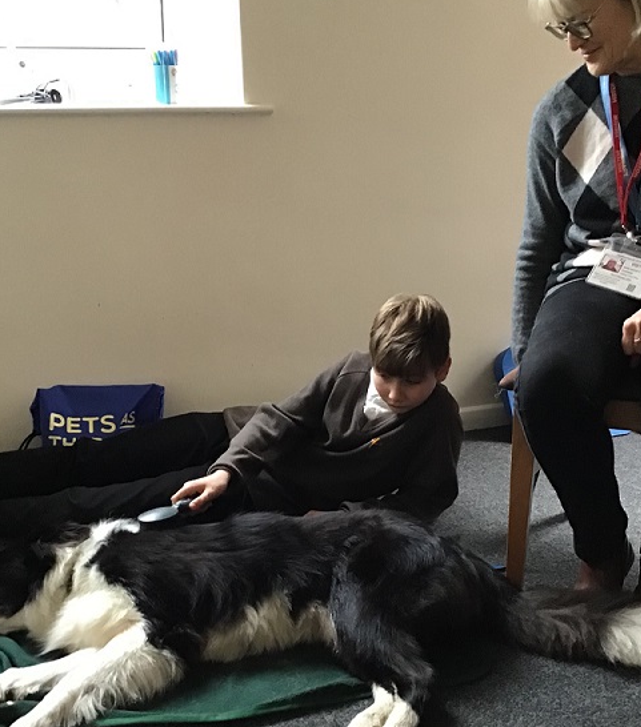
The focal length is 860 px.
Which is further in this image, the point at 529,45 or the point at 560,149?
the point at 529,45

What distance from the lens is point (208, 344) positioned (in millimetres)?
2556

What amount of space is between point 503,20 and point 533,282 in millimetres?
1082

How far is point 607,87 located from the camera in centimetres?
173

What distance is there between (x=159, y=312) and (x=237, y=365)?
0.94ft

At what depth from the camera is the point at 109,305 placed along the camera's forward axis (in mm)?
2449

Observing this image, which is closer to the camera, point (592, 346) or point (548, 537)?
point (592, 346)

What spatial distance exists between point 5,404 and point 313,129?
3.84 feet

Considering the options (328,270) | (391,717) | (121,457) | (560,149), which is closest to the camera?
(391,717)

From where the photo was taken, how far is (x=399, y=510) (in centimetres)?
178

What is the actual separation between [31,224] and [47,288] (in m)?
0.18

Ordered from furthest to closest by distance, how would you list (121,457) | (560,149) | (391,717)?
1. (121,457)
2. (560,149)
3. (391,717)

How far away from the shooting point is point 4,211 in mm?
2310

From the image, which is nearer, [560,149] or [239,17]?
[560,149]

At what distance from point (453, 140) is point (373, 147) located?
0.86ft

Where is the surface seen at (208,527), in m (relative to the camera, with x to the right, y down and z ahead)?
(-0.22, 0.33, 1.71)

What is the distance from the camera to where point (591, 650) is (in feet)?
5.08

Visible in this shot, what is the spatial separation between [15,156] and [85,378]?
0.64 meters

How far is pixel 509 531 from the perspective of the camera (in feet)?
6.11

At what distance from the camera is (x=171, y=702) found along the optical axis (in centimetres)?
148

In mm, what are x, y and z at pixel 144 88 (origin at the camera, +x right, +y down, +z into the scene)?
(-538, -841, 2643)

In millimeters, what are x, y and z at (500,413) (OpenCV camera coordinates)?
(599, 167, 2865)

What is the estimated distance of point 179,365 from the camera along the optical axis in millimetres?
2549
